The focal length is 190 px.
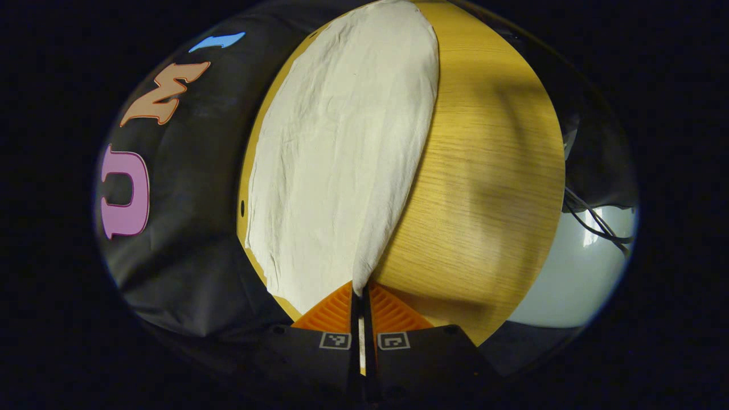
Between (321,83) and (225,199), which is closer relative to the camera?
(321,83)

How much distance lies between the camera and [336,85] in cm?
16.0

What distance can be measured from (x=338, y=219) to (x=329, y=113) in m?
0.124

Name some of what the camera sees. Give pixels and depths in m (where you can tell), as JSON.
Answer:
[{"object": "pale glossy floor", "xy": [575, 273]}, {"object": "black cloth wall", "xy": [188, 188]}, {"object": "wooden table", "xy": [484, 171], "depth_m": 0.082}, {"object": "trousers", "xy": [342, 154], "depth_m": 0.148}]

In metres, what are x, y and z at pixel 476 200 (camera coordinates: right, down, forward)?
(0.061, -0.005, 0.086)

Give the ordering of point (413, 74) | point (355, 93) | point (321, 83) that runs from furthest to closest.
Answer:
point (321, 83) > point (355, 93) > point (413, 74)

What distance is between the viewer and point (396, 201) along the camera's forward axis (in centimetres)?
11.3

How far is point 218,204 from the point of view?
0.451 m

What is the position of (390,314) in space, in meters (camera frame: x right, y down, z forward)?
(0.015, 0.066, 0.085)

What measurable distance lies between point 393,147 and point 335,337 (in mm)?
124

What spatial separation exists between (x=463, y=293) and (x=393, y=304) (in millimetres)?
44

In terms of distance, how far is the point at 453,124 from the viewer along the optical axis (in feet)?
0.296

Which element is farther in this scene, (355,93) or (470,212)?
(355,93)

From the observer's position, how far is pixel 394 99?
11.1 centimetres

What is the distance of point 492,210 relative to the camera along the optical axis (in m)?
0.080

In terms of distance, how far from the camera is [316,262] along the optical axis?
171 millimetres

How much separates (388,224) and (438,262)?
4.2cm

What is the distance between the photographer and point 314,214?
6.80 inches
